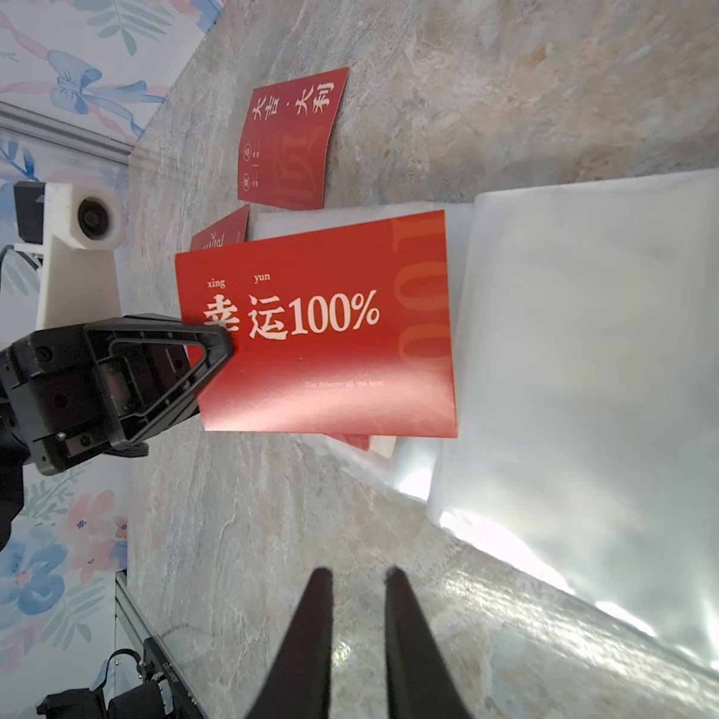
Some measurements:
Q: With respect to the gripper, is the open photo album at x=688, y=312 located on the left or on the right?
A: I'm going with right.
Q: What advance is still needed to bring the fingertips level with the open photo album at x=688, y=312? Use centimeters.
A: 6.3 centimeters or so.
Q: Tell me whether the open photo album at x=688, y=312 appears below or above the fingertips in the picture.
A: The open photo album at x=688, y=312 appears above the fingertips in the picture.
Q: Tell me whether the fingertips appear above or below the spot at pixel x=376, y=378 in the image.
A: The fingertips appear below the spot at pixel x=376, y=378 in the image.
